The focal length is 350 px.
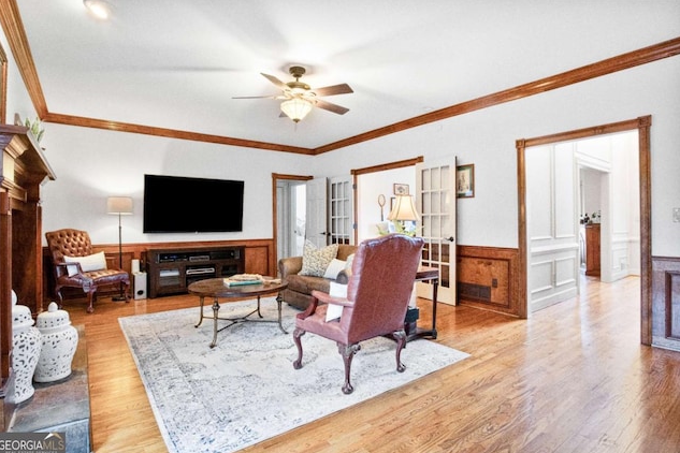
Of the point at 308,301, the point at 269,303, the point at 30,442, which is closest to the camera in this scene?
the point at 30,442

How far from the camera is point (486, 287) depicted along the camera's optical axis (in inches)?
178

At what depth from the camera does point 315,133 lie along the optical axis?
6139 millimetres

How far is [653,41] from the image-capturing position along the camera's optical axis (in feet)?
9.93

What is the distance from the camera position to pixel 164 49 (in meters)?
3.13

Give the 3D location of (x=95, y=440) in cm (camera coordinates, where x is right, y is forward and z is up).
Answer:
(-128, 185, -112)

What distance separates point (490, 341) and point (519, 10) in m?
2.78

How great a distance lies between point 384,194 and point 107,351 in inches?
242

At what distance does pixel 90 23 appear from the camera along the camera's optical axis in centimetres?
271

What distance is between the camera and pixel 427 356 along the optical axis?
2.94 meters

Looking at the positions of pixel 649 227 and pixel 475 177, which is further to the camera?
pixel 475 177

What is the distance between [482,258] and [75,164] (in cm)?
583

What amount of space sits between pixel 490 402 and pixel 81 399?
2.35m

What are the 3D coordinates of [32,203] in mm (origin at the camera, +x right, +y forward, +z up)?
(-2870, 3315, 216)

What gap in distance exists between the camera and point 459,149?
15.7ft

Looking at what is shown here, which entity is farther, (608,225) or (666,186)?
(608,225)

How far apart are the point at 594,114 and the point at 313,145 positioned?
4.73 metres

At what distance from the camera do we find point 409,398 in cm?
228

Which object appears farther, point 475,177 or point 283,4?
point 475,177

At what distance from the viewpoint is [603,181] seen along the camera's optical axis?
6720mm

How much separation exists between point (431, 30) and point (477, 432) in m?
2.84

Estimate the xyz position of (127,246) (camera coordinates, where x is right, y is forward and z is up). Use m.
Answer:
(-3.27, 5.46, -0.31)

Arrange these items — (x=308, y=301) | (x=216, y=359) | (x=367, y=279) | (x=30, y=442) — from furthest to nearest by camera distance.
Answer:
1. (x=308, y=301)
2. (x=216, y=359)
3. (x=367, y=279)
4. (x=30, y=442)
